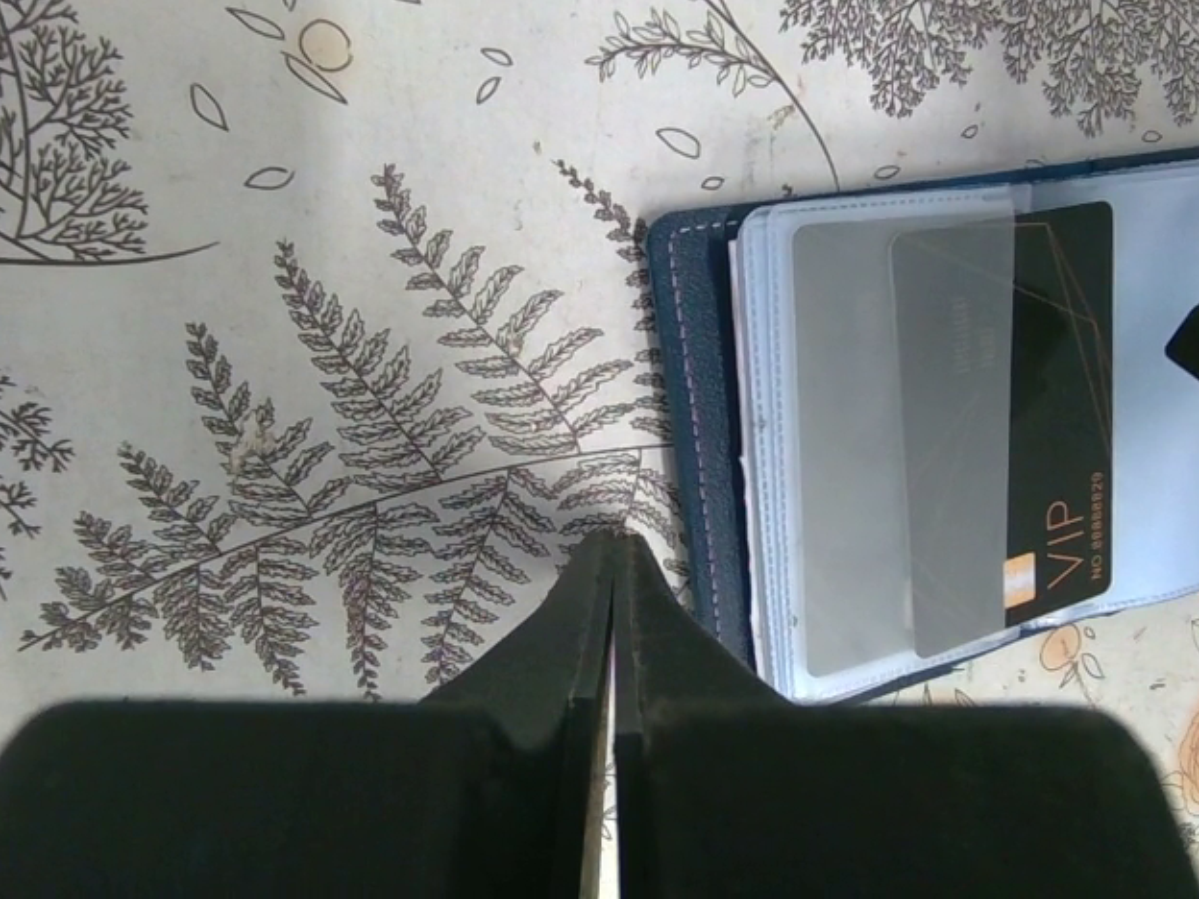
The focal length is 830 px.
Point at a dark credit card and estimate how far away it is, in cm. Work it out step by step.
Position in the image: (1057, 567)
Opposite edges: (1057, 609), (1068, 207)
Apparent size = sqrt((1068 - 1057)^2 + (609 - 207)^2) = 402 px
True size: about 8.4 cm
Distance from the camera = focal length * true size / apparent size = 830 * 8.4 / 402 = 17.3 cm
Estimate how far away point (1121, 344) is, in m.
0.171
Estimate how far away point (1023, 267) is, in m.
0.159
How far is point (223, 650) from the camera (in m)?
0.132
